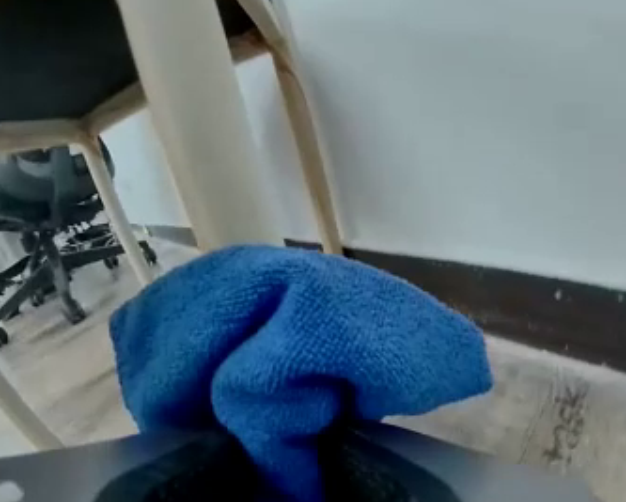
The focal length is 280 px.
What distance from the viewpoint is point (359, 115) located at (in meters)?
0.312

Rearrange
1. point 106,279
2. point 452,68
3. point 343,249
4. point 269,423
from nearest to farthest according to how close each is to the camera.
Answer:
point 269,423
point 452,68
point 343,249
point 106,279

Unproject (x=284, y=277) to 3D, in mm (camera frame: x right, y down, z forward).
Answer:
(-8, 8, 82)

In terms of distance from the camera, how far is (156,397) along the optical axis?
0.250 feet

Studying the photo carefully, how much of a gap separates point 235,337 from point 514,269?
10.95 inches

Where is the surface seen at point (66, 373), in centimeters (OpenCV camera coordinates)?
(-46.7, 22.7, 39.6)

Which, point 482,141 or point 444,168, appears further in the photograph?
point 444,168

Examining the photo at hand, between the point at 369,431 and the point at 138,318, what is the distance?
0.291ft

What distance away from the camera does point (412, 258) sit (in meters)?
0.334

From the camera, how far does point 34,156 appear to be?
1.797 feet

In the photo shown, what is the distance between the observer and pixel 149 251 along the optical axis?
3.165ft

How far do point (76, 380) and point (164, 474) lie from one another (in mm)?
527

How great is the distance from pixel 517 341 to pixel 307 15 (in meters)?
0.435

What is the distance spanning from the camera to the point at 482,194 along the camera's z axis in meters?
0.252

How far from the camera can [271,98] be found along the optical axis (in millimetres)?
393

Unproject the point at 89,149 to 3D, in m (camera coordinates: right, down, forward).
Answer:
(-0.359, -0.174, 0.374)

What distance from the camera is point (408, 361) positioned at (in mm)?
74

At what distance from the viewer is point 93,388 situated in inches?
13.65

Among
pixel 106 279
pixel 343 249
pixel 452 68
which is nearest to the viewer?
pixel 452 68

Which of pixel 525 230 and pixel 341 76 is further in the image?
pixel 341 76

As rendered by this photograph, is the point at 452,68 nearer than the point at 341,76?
Yes

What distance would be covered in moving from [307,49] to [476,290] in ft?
1.116

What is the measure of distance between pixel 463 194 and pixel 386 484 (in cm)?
26.9
